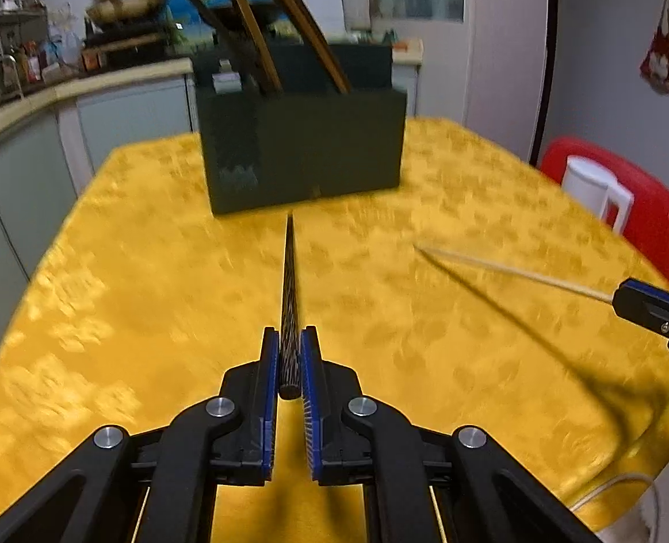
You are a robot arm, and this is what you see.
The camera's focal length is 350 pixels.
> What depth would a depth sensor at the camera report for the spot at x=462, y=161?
approximately 0.484 m
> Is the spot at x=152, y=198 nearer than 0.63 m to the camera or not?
yep
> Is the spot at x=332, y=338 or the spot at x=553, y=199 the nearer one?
the spot at x=332, y=338
